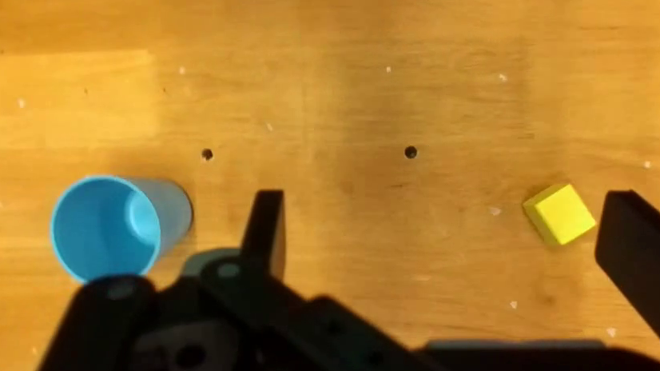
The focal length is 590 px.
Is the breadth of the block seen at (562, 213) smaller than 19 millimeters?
no
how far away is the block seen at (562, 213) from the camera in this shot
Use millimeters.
428 millimeters
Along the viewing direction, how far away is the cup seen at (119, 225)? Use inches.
19.3 inches
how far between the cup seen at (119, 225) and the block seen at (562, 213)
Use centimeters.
35.2 centimeters
